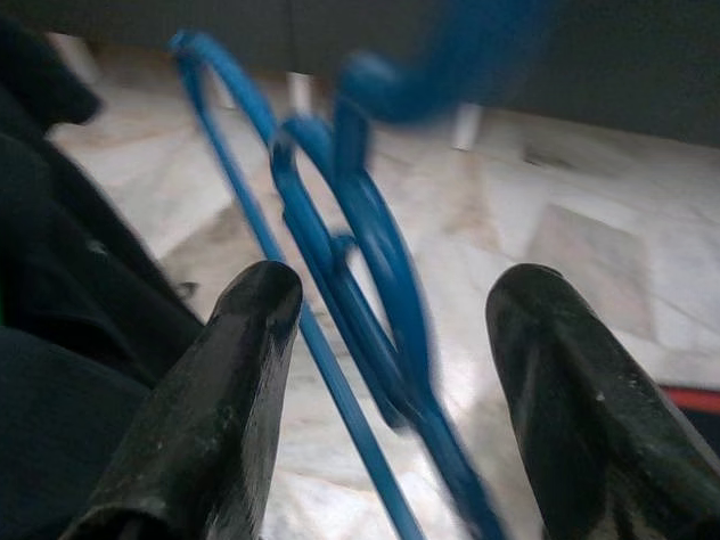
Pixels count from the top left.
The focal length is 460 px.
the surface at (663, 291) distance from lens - 84.7 cm.
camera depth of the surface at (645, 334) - 81.3 cm.
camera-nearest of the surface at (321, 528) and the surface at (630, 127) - The surface at (321, 528).
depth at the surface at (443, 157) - 100.1 cm.
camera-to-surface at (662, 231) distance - 89.9 cm.
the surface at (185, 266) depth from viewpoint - 89.7 cm.
